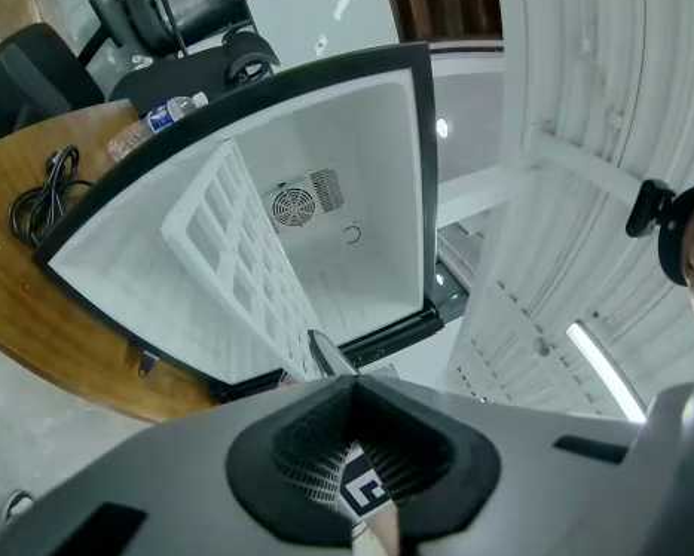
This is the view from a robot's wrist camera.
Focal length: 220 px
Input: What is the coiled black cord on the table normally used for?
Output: Carrying power or signals to a device
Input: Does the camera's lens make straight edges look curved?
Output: Yes, the wide-angle lens bends many straight edges, especially away from the centre.
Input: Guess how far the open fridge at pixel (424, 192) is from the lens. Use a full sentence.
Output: The distance between the lens and the open fridge at pixel (424, 192) is 22.6 centimetres.
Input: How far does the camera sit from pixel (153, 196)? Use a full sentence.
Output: From the lens, pixel (153, 196) is about 27.9 centimetres away.
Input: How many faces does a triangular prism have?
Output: A triangular prism has five faces.
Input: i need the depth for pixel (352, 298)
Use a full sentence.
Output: The z-distance from the camera to pixel (352, 298) is 45.3 centimetres.
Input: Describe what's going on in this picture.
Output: A camera on a gripper looks into a small open refrigerator with a white interior, and a white grid shelf slants across it. Beside it is a wooden table with a plastic bottle and a coiled black cable, with black chairs nearby. The room has a white ceiling with a bright strip light.
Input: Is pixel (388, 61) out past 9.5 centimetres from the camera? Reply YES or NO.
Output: YES
